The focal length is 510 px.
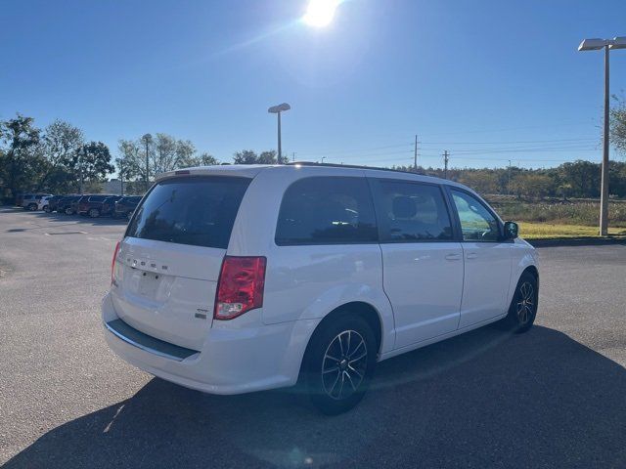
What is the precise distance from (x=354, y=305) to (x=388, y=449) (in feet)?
3.48

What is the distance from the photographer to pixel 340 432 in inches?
142

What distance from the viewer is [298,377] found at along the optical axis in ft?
11.8

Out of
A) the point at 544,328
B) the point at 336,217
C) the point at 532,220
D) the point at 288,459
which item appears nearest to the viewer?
the point at 288,459

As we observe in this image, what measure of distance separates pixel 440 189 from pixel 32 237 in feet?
59.8

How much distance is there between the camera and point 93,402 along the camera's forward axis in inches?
158

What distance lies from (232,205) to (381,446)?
1912 mm

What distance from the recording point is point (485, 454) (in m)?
3.30

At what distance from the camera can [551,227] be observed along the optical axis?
26.3 m

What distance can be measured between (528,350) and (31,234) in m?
20.9

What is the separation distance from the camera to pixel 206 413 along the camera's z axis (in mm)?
3857

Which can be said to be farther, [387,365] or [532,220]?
[532,220]

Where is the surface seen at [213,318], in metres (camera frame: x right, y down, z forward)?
(-0.64, 0.54, 3.31)

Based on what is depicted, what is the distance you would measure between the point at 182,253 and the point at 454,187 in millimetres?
2949

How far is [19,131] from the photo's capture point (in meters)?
60.9

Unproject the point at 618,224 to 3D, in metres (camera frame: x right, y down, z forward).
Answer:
(16.30, -0.55, 27.25)

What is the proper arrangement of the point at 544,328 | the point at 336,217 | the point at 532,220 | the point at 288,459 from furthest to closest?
the point at 532,220
the point at 544,328
the point at 336,217
the point at 288,459

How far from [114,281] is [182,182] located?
1.05 meters

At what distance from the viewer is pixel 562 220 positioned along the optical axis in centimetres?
3081

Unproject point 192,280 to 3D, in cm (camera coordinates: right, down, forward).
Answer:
(-81, 31, 343)

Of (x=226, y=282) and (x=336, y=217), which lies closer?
(x=226, y=282)

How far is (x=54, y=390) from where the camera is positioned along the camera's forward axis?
13.9 feet

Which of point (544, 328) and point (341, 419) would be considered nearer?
point (341, 419)
